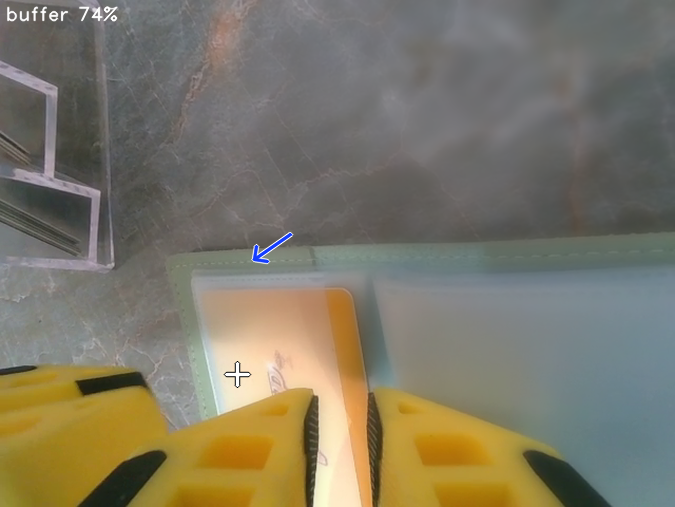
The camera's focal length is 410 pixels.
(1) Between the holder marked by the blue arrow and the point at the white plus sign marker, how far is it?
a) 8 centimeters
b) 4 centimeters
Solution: b)
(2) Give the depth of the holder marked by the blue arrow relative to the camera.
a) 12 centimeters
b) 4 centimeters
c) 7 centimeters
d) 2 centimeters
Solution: a)
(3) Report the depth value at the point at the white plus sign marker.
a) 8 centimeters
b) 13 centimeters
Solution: b)
